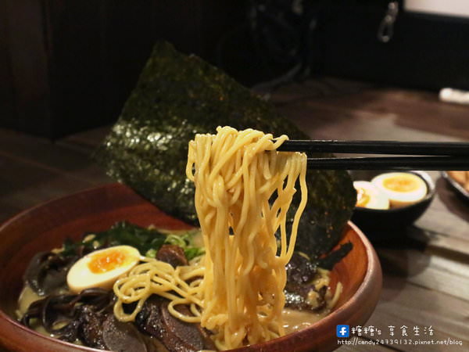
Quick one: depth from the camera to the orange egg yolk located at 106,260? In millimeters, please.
Approx. 673 mm

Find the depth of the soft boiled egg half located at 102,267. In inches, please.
Approx. 26.3 in

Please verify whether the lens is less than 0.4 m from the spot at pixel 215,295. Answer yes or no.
No

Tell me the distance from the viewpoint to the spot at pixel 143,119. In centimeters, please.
Approx. 76.0 cm

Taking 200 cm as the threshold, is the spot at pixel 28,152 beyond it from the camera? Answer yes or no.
No

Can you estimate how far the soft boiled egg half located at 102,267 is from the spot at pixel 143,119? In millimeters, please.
Approx. 151 mm

